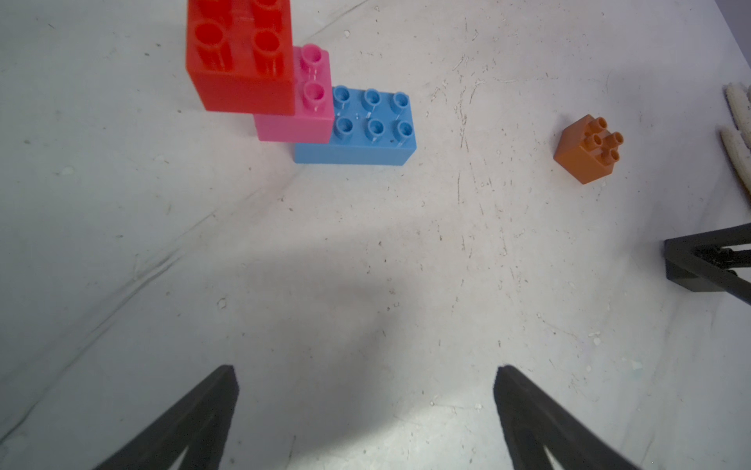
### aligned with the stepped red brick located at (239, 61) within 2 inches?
Nope

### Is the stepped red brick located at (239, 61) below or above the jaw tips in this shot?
Above

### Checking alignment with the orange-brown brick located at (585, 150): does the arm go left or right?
Right

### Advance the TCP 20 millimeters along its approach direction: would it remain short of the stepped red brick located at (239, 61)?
Yep

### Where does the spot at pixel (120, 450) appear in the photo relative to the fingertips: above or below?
Below

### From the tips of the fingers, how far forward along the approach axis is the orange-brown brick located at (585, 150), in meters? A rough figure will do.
Approx. 0.12 meters

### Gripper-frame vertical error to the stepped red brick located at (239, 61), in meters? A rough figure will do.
0.10 meters up

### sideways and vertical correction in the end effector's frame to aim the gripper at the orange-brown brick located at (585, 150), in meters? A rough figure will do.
0.15 meters right, then 0.05 meters up

